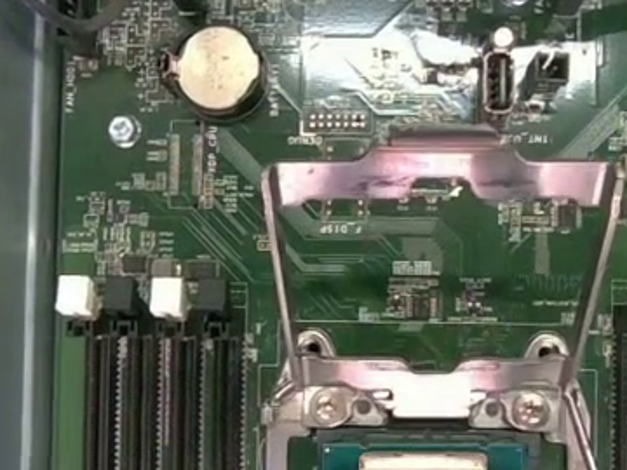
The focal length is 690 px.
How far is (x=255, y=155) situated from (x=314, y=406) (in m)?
0.062

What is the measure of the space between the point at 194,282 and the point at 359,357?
42 mm

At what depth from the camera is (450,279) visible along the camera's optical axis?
16.3cm

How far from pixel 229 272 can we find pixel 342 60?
5.8 centimetres

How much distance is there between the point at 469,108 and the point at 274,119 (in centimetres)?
4.7

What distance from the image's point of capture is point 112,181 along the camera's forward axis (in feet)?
0.573

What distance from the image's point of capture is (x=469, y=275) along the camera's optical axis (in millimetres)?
162

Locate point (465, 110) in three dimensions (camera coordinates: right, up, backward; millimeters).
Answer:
(37, 30, -166)

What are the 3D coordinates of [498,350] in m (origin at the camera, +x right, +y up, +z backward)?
(0.044, -0.027, -0.160)

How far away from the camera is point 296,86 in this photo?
17.1 cm

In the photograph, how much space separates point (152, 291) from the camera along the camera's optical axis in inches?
6.01

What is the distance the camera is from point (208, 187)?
0.172 m

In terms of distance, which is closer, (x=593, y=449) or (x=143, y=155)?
(x=593, y=449)

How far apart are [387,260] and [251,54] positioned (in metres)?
0.058

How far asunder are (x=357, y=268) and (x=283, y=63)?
53mm

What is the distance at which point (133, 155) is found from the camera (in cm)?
17.5

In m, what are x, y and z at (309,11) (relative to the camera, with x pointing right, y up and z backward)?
(-0.001, 0.055, -0.172)

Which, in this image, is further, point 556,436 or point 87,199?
point 87,199

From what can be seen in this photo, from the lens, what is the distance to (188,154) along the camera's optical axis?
0.567 feet

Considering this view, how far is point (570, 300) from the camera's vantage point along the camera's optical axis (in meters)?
0.158
